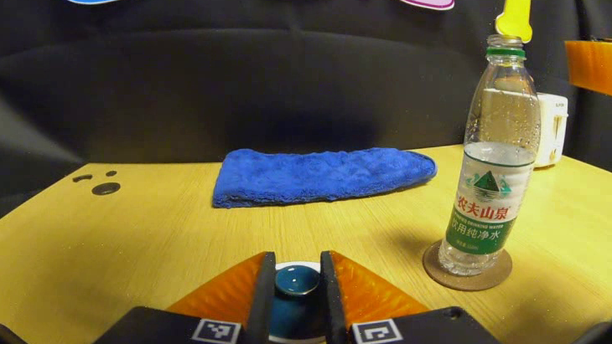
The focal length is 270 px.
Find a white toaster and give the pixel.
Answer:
[552,128]

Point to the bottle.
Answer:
(493,161)

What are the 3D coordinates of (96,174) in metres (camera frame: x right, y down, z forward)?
(-0.411, 0.026, 0.409)

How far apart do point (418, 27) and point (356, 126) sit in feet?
0.81

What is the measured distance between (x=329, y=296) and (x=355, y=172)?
32.4cm

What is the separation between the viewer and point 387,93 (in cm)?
44.8

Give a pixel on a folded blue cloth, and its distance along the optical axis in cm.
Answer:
(321, 177), 40.7 cm

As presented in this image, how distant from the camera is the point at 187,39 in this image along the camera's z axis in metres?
0.32

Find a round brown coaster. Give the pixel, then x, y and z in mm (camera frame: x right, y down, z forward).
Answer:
(471,282), at (144, 118, 182)

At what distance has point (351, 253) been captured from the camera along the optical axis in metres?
0.26

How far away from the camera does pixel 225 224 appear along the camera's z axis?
308mm

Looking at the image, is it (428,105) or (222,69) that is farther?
(428,105)

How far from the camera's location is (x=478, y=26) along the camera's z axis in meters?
0.39

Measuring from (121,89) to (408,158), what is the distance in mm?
501

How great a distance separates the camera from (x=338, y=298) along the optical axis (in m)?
0.10

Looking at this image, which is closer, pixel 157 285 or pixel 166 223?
pixel 157 285

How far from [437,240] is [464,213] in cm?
9.7

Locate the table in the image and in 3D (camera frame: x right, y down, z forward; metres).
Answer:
(142,237), at (-0.187, 0.095, 0.261)

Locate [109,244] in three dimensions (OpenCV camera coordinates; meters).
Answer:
(-0.219, 0.107, 0.233)

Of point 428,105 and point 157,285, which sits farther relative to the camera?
point 428,105

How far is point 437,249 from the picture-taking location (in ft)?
0.79

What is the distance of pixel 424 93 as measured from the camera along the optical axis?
1.528ft

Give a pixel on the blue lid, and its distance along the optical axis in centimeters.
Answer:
(294, 285), 12.6 centimeters
